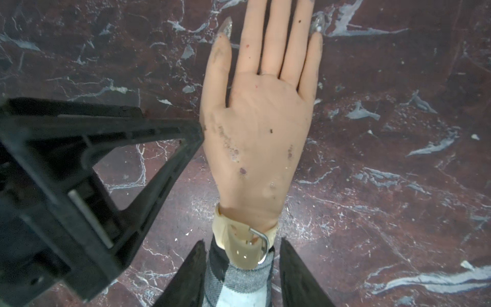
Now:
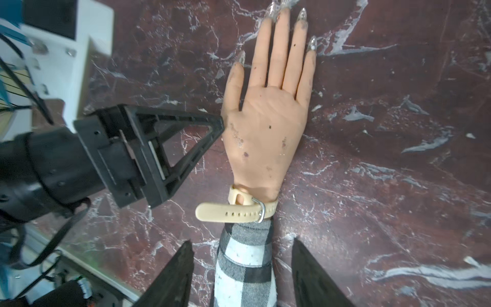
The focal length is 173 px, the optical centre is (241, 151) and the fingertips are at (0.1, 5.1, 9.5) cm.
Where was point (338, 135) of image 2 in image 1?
[340, 136]
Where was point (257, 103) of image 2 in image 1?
[253, 98]
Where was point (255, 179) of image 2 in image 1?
[254, 202]
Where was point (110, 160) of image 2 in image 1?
out of view
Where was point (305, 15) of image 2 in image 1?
out of view
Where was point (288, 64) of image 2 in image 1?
[290, 45]
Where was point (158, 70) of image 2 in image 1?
[93, 42]
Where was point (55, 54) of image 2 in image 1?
out of view
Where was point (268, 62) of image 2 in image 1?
[262, 39]
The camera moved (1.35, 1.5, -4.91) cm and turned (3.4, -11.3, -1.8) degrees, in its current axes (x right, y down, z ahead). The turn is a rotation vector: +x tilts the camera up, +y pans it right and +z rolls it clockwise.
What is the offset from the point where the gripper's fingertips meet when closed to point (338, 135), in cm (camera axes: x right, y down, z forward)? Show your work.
Match in image 1: (340, 136)
Lens distortion: small
With the camera's turn undone = (340, 136) rotated by (-3.4, 11.3, 1.8) degrees = (392, 149)
Shift in x = 392 - 338 = 54 px
Pixels from centre = 392 - 241 = 151 px
Depth = (focal length · move right - pixels from centre · move ahead) / shift = (173 · 1.35 - 151 · (-4.91)) / 54 = (233.55 - (-741.41)) / 54 = 974.96 / 54 = 18.1 cm
Right of the camera ≈ 10.2 cm
Down from the camera ≈ -1.5 cm
From the fingertips = (right, down, depth) - fingertips = (10.2, -1.5, 18.1) - (0.1, 5.1, 9.5) = (10.1, -6.6, 8.6) cm
Would the fingertips close on that exact spot? no
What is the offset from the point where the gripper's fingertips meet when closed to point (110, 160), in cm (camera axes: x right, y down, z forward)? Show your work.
Match in image 1: out of view, so can't triangulate
Depth ≈ 11.8 cm
Right of the camera = (x - centre x) · depth / focal length = (110 - 241) · 11.8 / 173 = -8.9 cm
Down from the camera = (y - centre y) · depth / focal length = (160 - 151) · 11.8 / 173 = 0.6 cm
From the fingertips = (right, down, depth) - fingertips = (-8.9, 0.6, 11.8) - (0.1, 5.1, 9.5) = (-9.0, -4.5, 2.3) cm
Would the fingertips close on that exact spot? no
